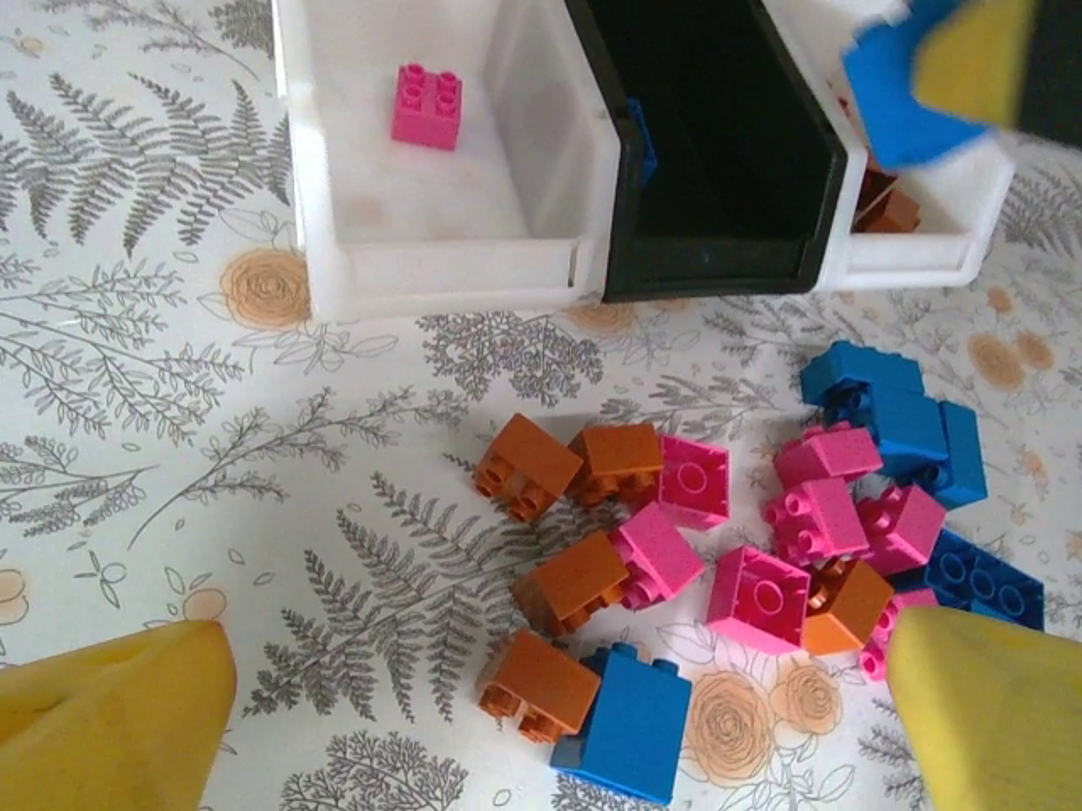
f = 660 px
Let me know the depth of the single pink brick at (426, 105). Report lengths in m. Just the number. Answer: 0.317
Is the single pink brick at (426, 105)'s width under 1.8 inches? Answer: yep
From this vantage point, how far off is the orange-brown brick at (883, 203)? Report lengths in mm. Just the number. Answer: 381
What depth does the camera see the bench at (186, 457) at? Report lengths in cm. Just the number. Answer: 23.5
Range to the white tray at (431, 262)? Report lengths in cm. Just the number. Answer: 25.3
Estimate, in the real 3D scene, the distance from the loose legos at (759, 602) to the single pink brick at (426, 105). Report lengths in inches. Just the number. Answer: 10.7
